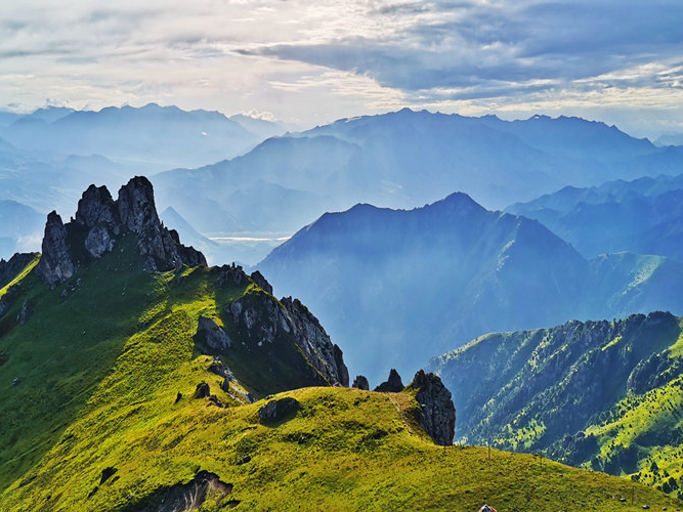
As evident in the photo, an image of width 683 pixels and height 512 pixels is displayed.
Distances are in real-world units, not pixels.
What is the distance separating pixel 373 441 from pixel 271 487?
15.6 metres

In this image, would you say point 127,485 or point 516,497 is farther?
point 127,485

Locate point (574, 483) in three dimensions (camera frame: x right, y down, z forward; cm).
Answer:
(2510, 2471, 5887)

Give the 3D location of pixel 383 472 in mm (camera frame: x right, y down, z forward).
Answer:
(5058, 26530, 65421)

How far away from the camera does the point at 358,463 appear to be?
68.4 m

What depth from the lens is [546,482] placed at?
59.1 meters

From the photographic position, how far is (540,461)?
6401cm

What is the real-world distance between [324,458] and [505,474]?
23.0 m

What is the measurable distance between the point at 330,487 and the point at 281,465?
30.7 ft

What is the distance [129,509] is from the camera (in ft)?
235

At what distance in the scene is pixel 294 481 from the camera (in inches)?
2608

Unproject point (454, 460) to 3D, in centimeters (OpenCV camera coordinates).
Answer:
(1364, 2501, 6575)

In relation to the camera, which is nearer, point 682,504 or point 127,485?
point 682,504

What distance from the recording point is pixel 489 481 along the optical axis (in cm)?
5978

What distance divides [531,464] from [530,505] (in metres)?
8.15

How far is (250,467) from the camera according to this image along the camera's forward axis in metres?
71.8

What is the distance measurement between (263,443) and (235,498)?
11.8m

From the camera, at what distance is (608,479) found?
5996cm

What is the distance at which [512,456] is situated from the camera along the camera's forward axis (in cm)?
6646

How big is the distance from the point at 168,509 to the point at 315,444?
69.3 ft

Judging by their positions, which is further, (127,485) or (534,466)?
(127,485)
